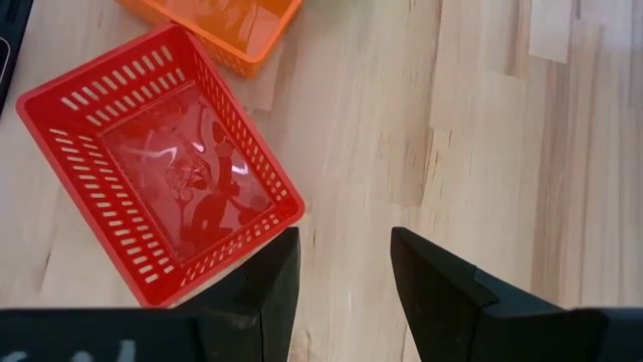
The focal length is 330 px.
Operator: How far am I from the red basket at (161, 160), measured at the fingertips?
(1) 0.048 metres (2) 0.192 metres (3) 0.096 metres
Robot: (2) 0.192 metres
